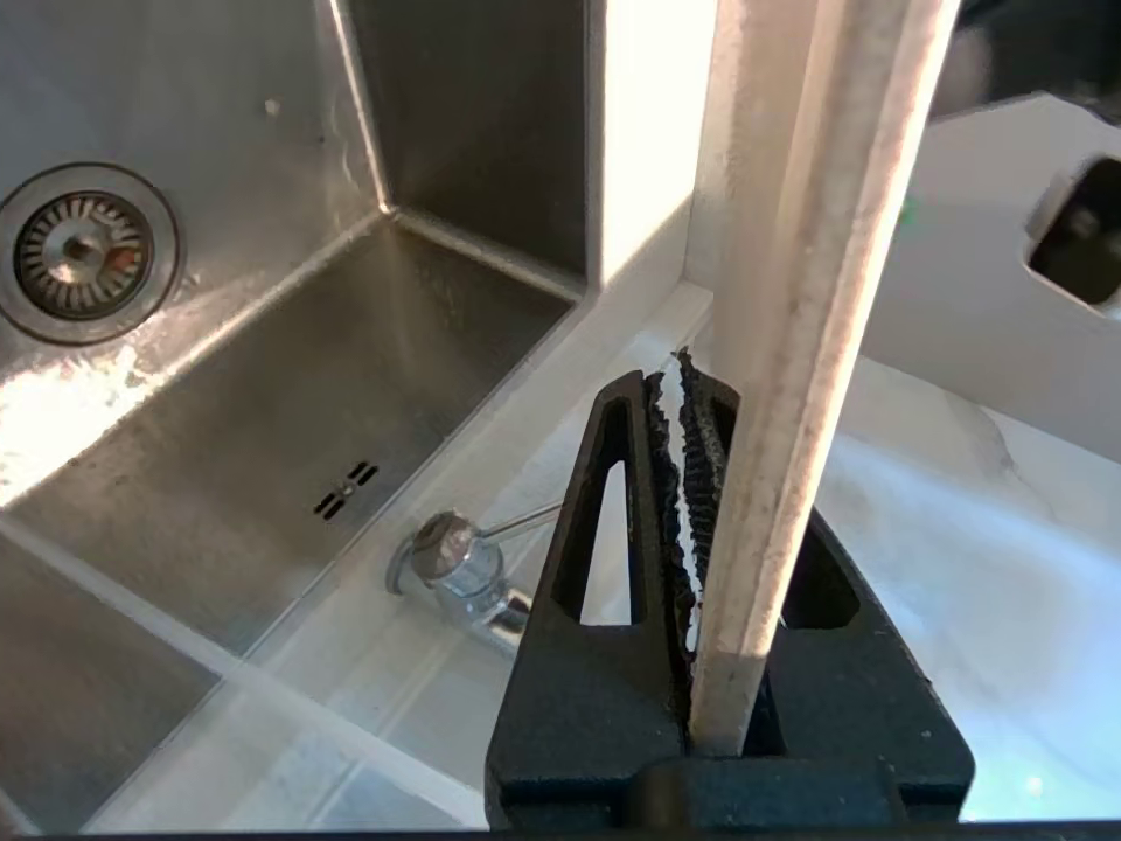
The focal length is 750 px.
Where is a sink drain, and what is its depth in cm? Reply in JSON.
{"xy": [79, 237], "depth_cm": 45.5}
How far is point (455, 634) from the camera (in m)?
0.54
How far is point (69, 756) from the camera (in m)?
0.40
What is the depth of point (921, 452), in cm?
67.1
